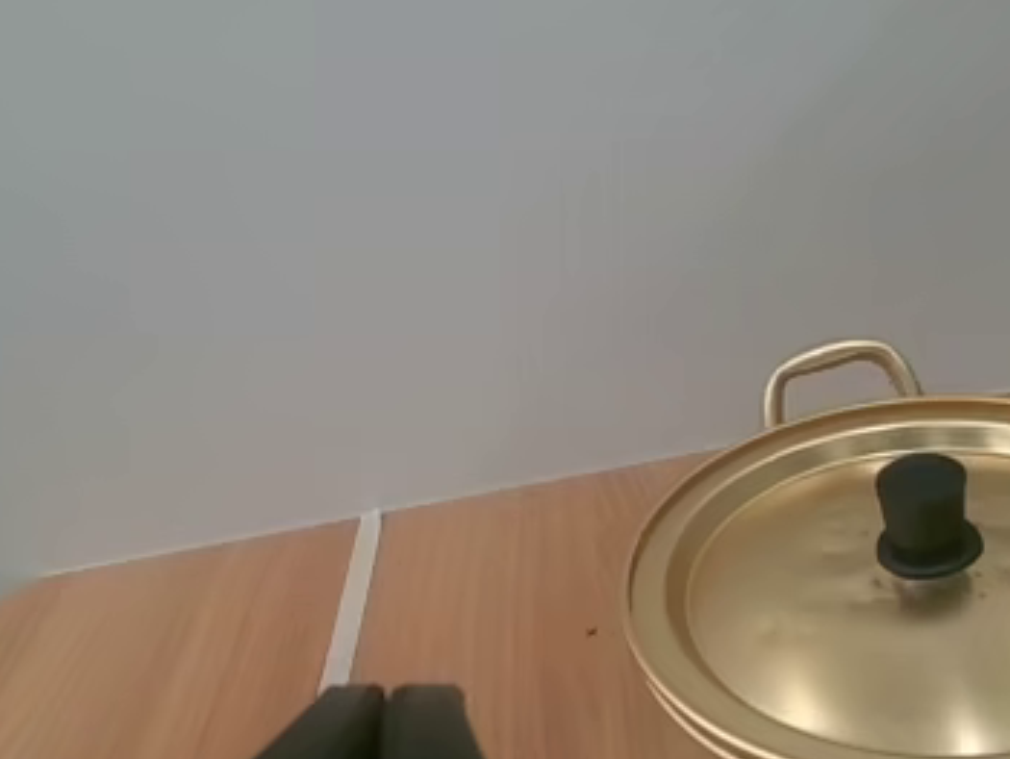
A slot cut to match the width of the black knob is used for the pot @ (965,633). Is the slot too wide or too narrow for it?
too narrow
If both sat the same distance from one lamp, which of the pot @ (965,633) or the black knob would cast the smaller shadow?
the black knob
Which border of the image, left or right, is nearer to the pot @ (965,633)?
right
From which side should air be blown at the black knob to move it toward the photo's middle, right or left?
right
